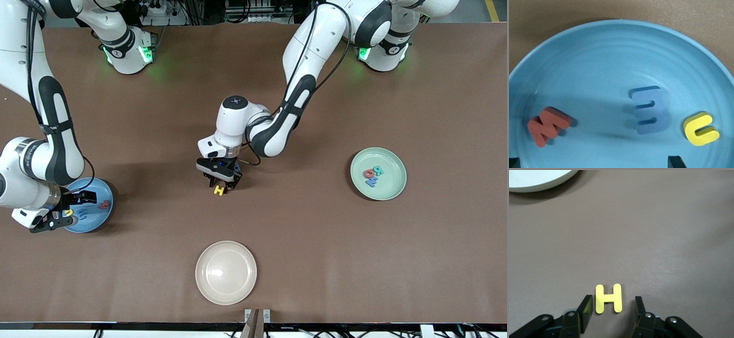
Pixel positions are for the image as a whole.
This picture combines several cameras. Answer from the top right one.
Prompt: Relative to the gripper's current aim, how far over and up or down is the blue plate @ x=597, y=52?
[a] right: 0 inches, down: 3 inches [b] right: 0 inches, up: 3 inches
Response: b

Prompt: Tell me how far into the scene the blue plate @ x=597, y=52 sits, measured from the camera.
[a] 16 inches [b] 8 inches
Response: b

